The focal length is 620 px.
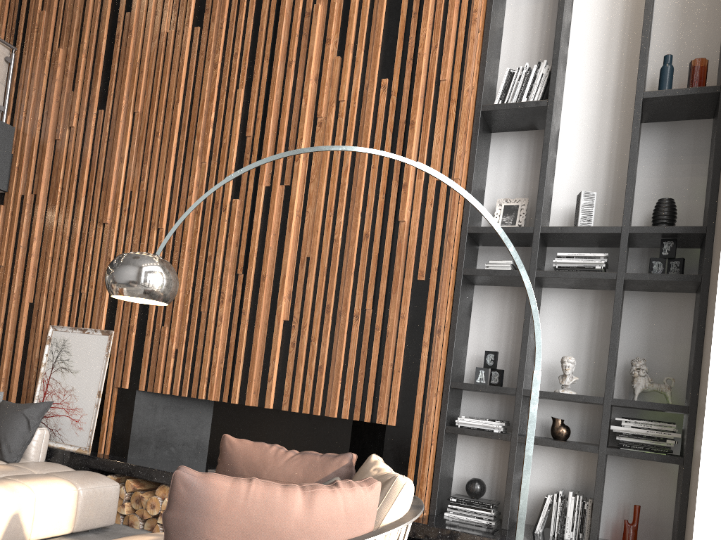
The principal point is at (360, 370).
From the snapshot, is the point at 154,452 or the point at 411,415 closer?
the point at 411,415

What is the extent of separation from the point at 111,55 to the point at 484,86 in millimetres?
3295

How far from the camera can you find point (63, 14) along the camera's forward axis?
558cm

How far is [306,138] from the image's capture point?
4411 millimetres

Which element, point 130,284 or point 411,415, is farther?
point 411,415

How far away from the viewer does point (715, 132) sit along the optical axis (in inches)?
141

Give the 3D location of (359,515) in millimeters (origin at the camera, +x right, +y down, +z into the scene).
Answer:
(-4, 513, 2167)

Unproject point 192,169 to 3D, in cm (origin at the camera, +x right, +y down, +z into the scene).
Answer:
(-130, -156, 478)

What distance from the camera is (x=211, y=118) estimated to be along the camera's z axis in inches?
187

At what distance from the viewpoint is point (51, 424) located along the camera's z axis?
5.07 m

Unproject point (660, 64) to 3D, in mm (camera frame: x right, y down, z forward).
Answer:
(1925, -1969, 3961)

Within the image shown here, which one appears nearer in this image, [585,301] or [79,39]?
[585,301]

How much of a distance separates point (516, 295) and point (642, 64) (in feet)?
5.09

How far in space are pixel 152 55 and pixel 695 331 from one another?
15.1 ft

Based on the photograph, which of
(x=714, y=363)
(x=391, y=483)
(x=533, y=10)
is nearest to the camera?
(x=391, y=483)

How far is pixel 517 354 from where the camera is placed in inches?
164

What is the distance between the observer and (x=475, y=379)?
161 inches

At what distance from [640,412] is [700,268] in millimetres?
924

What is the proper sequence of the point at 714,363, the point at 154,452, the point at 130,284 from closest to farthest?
the point at 130,284
the point at 714,363
the point at 154,452

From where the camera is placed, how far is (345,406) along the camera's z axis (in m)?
4.11

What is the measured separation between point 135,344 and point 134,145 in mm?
1653

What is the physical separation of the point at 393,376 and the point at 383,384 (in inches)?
3.6

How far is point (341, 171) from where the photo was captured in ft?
14.1
